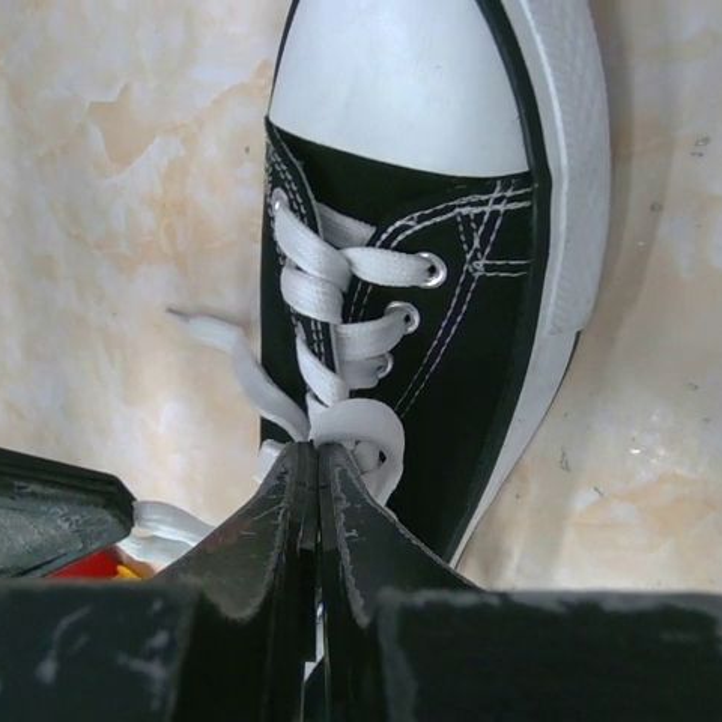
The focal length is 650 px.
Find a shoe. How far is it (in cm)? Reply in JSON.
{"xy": [438, 194], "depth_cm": 14.0}
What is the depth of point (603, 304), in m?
0.162
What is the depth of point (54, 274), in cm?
31.7
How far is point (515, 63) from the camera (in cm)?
12.7
